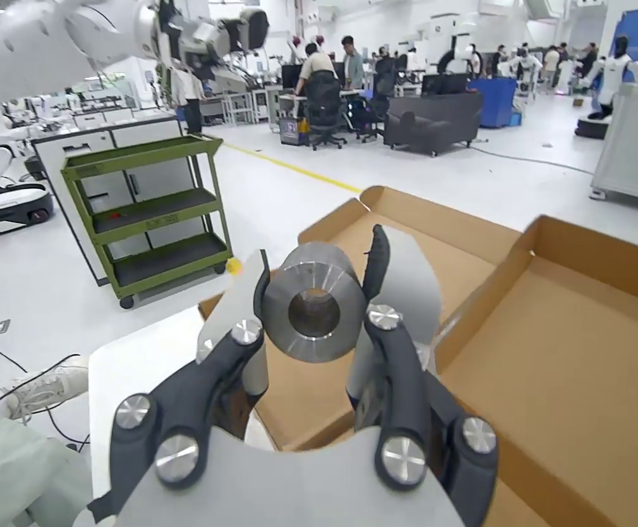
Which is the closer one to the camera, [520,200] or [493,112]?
[520,200]

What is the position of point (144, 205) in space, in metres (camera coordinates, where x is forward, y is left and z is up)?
(1.534, 0.936, 0.312)

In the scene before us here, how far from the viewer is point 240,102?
4.87 metres

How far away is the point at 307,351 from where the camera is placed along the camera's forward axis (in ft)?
0.37

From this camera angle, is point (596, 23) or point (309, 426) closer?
point (309, 426)

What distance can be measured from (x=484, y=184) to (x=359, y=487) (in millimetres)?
2731

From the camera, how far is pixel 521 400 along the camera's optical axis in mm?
327

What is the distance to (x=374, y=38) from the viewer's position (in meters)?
5.19

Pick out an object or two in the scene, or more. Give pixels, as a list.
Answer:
- steel sleeve [281,309]

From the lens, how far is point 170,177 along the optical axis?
1625 millimetres

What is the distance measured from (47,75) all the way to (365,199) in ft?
1.85

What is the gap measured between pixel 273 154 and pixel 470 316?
352.6cm

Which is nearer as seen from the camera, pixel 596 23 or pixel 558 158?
pixel 558 158

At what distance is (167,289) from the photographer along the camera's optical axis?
1646mm

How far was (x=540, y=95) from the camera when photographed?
4.23 meters

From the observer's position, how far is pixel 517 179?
2.42m

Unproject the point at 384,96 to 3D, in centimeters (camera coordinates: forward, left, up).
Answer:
(335.6, -73.1, 190.5)

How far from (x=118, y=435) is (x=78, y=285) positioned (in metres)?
2.18
